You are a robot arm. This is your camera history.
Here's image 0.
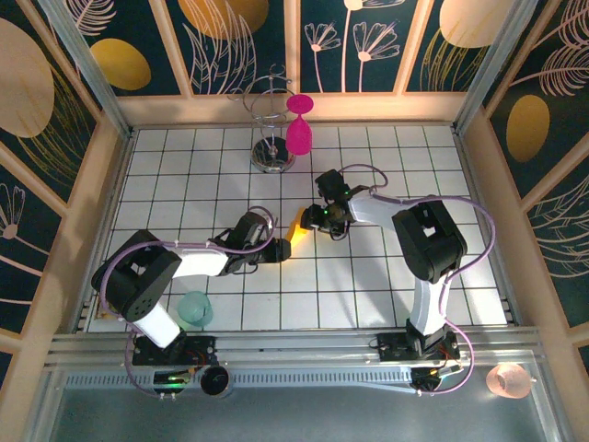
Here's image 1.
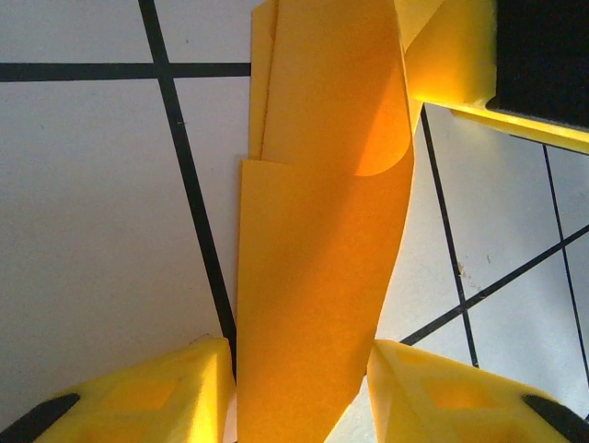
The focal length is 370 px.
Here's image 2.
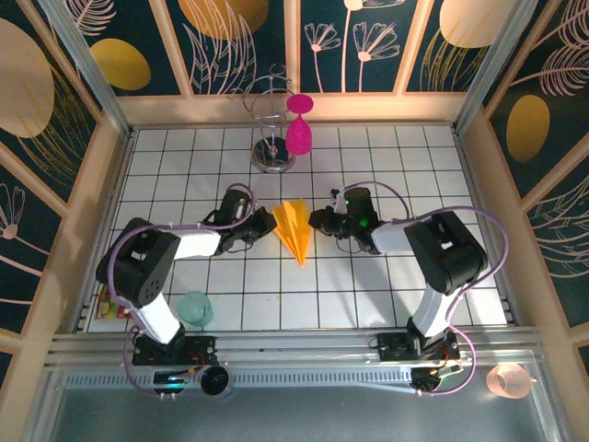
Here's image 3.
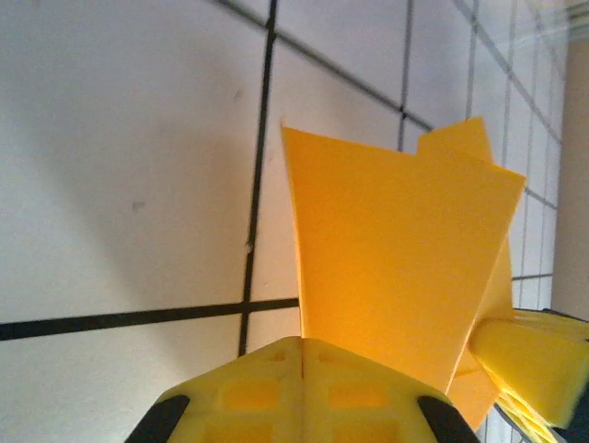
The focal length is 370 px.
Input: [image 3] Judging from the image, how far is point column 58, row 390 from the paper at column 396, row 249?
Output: 10.3 centimetres.
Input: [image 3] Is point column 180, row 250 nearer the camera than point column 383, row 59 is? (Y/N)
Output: Y.
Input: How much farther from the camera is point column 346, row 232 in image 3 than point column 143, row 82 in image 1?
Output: 3.0 centimetres.
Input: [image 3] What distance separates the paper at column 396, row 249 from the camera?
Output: 12.1 centimetres.
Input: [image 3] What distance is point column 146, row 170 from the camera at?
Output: 10.1 centimetres.
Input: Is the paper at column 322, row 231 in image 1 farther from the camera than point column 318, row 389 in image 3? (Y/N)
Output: Y.
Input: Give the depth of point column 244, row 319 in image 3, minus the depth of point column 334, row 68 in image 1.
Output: 2.1 centimetres.
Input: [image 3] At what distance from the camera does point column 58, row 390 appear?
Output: 8.8 centimetres.
